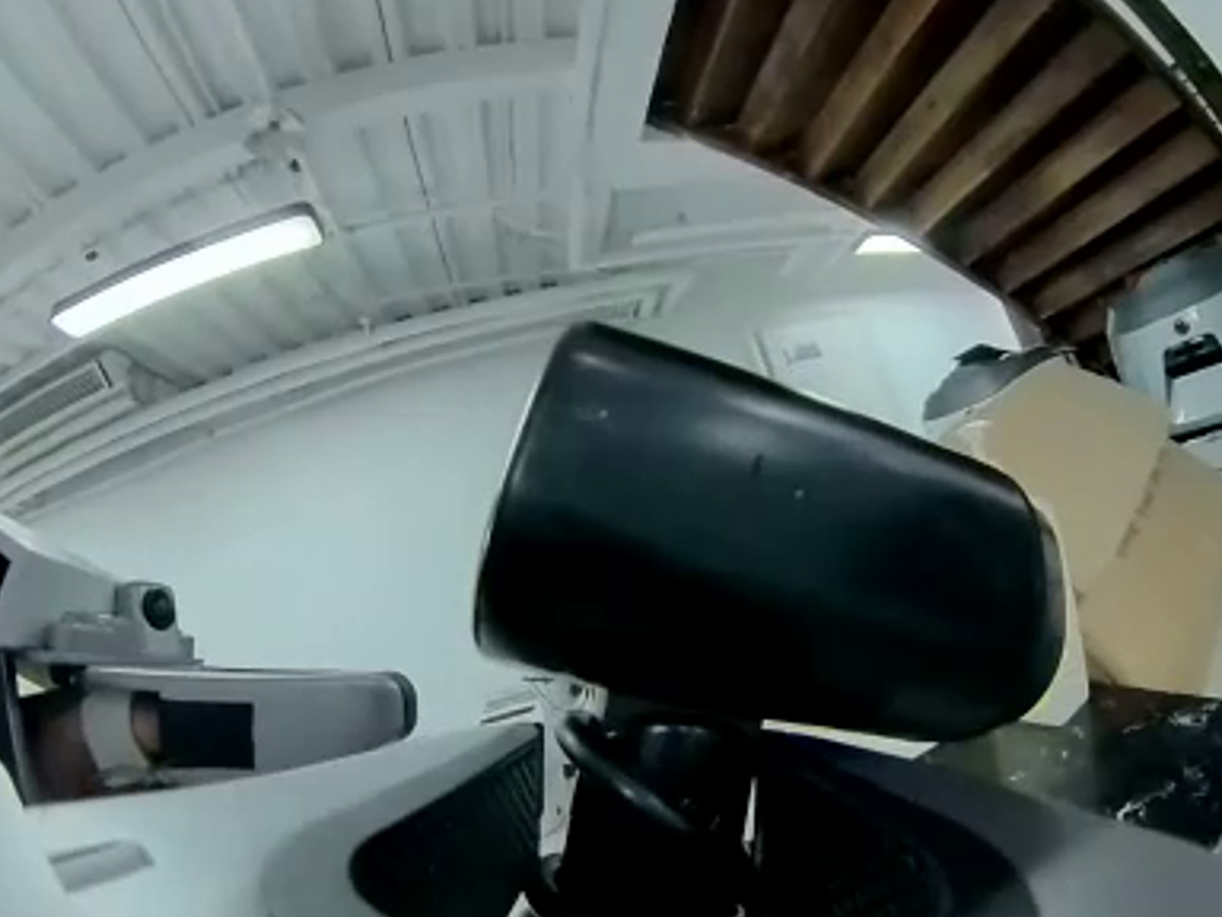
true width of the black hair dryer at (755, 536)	5.7 centimeters.
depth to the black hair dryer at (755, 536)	7.1 centimeters.
